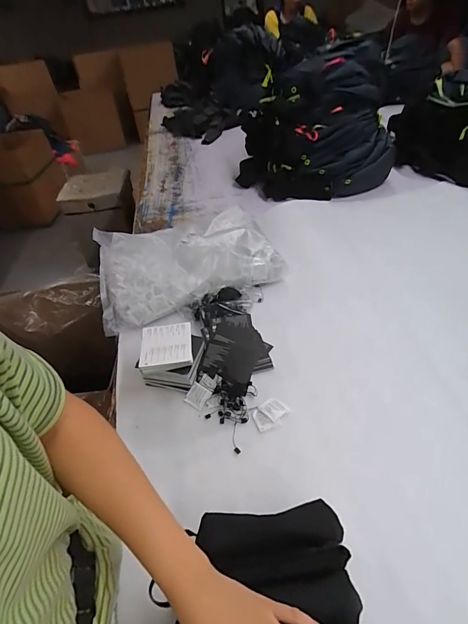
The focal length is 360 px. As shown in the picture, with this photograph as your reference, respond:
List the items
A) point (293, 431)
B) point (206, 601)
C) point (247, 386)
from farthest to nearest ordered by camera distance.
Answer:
point (247, 386), point (293, 431), point (206, 601)

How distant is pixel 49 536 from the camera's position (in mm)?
287

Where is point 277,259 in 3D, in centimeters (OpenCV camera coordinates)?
(10.6, -12.8, 88.9)

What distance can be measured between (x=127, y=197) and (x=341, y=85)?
4.522 feet

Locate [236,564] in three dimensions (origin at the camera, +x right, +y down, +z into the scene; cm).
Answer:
(0.3, 28.6, 41.2)

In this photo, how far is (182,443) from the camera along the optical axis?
60.9 cm

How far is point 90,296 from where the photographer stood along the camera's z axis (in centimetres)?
128.5

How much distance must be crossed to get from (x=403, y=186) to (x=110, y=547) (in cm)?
142.2

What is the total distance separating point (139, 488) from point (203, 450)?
0.231 m

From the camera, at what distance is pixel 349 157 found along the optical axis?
1.210 meters

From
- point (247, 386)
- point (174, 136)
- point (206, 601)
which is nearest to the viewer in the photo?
point (206, 601)

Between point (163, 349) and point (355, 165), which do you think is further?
point (355, 165)

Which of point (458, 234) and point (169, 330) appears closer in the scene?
point (169, 330)

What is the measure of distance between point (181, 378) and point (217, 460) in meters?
0.160

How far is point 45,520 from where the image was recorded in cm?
28.4

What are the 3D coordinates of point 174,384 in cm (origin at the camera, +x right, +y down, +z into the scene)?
(-11.2, 13.7, 68.8)

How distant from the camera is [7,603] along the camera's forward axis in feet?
0.757

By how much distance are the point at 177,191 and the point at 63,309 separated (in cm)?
61.0

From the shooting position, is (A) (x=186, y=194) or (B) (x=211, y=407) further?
(A) (x=186, y=194)

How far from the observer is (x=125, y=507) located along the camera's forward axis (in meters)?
0.363

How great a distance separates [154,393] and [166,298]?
0.224 metres

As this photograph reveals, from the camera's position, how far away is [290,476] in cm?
54.7

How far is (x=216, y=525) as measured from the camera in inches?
17.43
